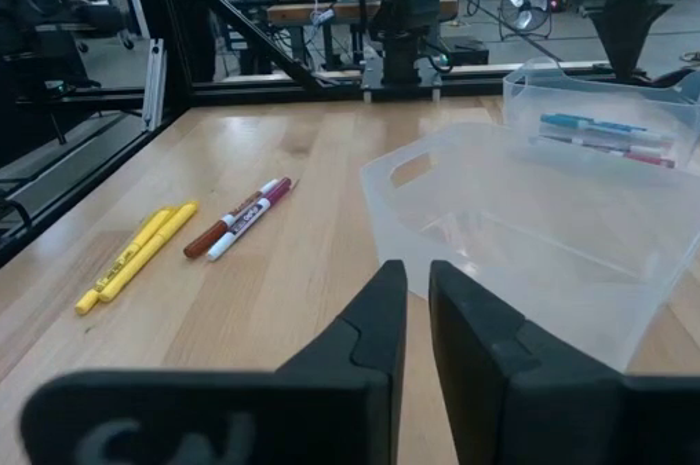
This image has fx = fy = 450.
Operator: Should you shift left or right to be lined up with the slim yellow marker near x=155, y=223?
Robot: left
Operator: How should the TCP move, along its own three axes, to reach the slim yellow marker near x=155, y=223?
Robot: 8.2 inches to the left, then 3.6 inches down, then 10.9 inches forward
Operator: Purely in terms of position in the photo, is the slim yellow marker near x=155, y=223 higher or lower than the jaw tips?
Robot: higher
